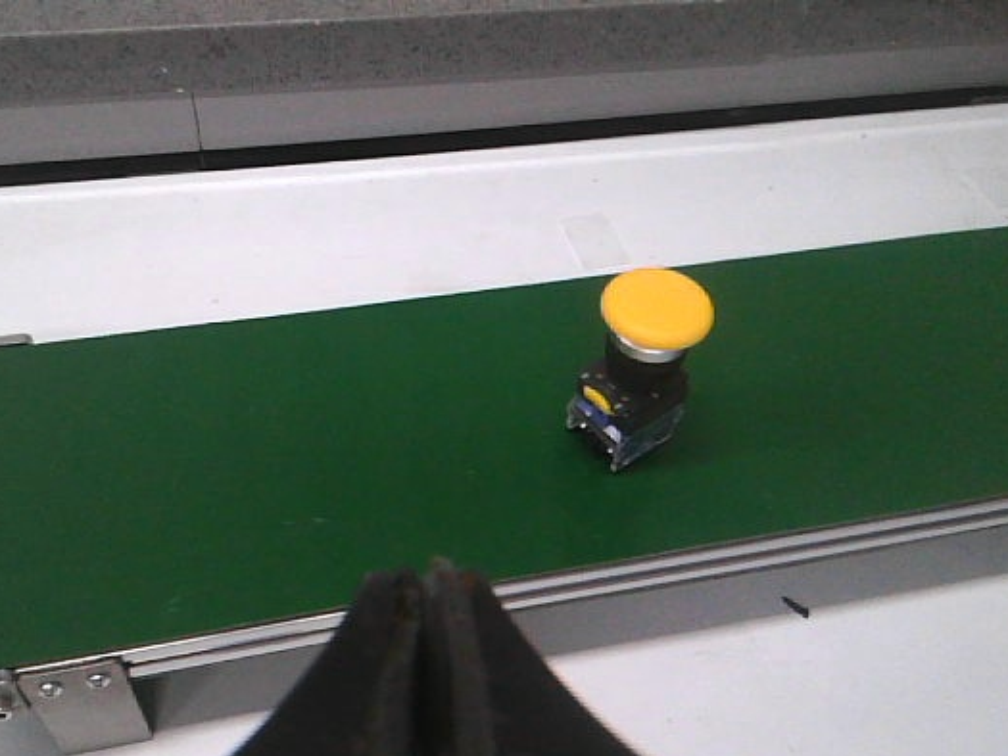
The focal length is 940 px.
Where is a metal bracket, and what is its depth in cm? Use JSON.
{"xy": [83, 701], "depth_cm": 33.0}
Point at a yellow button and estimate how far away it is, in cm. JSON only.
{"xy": [655, 307], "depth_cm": 32.3}
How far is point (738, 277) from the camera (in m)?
0.445
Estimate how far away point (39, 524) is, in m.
0.346
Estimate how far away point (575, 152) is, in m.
0.618
